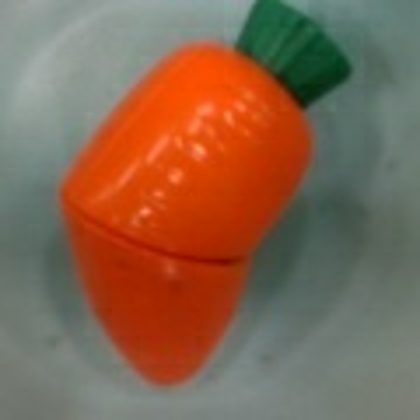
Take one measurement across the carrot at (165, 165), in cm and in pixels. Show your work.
Physical size ≈ 3.1 cm
Edge pixels: (100, 133), (275, 220)
Size in pixels = √((275 − 100)² + (220 − 133)²) = 195 px
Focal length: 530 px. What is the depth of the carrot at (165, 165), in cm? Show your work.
Distance = focal length × physical size ÷ size in pixels = 530 × 3.1 ÷ 195 = 8.4 cm
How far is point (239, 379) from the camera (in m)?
0.119
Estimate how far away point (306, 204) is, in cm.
11.7
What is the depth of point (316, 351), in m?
0.117
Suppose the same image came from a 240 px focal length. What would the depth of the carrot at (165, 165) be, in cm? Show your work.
Distance = focal length × physical size ÷ size in pixels = 240 × 3.1 ÷ 195 = 3.8 cm
